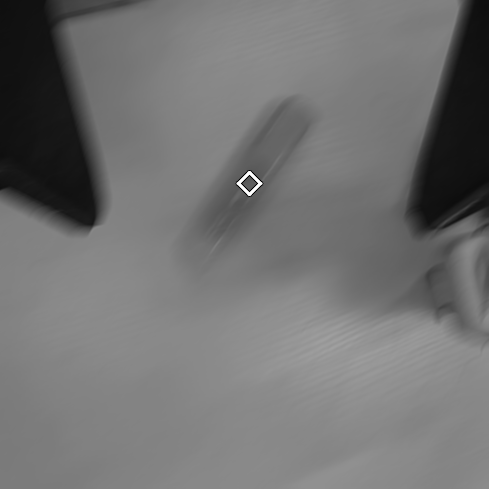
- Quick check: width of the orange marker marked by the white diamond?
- It's about 0.023 metres across.
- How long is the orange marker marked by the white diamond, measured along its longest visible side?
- close to 0.120 metres
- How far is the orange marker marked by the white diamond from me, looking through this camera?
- Close to 0.339 metres.
